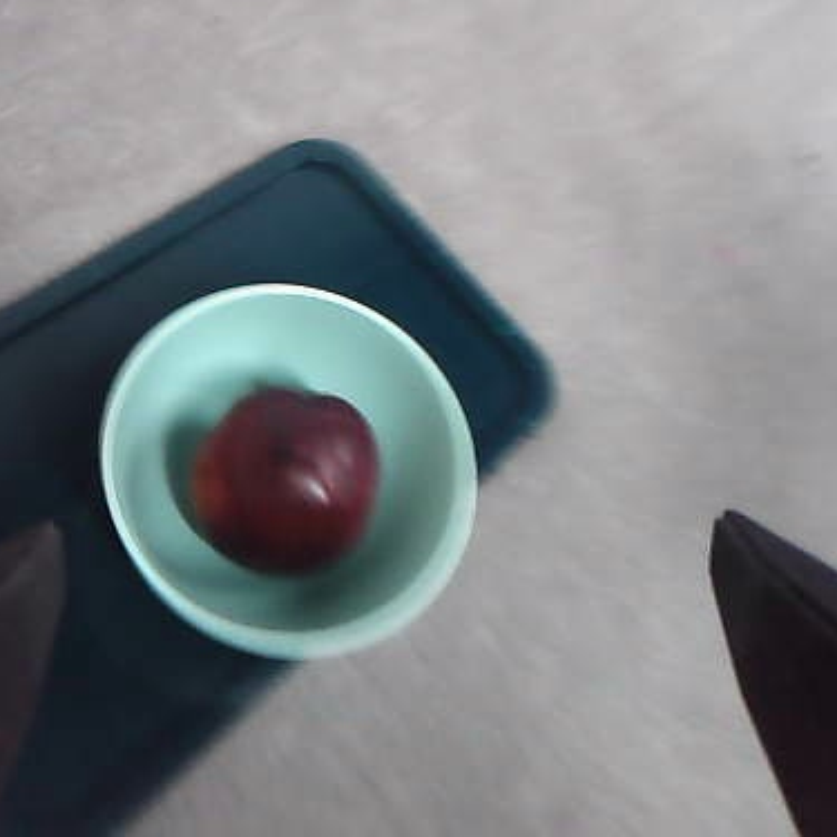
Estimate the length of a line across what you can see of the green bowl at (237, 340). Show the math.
Physical size ≈ 12.7 cm
Edges: (203, 297), (376, 642)
Size in the image = √((376 − 203)² + (642 − 297)²) = 386 px
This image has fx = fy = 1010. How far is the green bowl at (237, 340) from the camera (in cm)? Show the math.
Depth = focal length × physical size ÷ size in the image = 1010 × 12.7 ÷ 386 = 33.2 cm
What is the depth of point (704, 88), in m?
0.560
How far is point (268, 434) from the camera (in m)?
0.327
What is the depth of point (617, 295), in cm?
47.2
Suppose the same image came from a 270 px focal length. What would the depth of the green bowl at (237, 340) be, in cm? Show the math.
Depth = focal length × physical size ÷ size in the image = 270 × 12.7 ÷ 386 = 8.9 cm
